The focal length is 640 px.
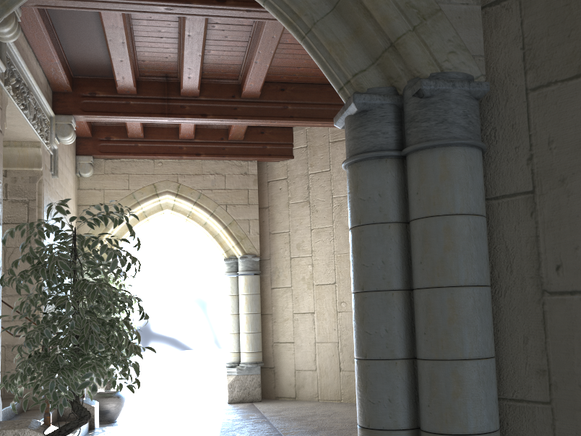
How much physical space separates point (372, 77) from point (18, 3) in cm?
122

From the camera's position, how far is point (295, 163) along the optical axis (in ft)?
26.0

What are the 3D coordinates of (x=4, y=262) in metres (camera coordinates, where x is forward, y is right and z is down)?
(5.37, -2.38, 0.37)

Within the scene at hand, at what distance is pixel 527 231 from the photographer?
209 cm

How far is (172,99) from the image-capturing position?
6.29 meters

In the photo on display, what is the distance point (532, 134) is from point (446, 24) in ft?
1.55

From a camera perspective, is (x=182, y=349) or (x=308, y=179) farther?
(x=182, y=349)

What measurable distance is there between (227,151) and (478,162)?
5903 mm

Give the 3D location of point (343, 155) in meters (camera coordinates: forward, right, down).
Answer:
(7.56, 0.62, -0.73)

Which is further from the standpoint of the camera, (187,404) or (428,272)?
(187,404)

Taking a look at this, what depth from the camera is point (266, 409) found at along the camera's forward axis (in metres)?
6.86

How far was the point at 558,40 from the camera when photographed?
2.07 metres

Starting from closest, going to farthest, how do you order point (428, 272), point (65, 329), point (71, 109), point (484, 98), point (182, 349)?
point (428, 272)
point (484, 98)
point (65, 329)
point (71, 109)
point (182, 349)

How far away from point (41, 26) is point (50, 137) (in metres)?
1.30

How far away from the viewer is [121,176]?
303 inches

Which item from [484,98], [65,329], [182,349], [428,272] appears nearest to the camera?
[428,272]

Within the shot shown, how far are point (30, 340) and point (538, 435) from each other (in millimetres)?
2290

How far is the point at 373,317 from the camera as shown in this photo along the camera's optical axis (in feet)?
7.09

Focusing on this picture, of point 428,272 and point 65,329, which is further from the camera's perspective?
point 65,329

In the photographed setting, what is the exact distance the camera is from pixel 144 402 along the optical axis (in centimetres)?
791

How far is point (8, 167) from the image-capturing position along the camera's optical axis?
545cm

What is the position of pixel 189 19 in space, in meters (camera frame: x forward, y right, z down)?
(4.75, -0.73, -1.43)

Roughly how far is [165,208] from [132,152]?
0.78 m
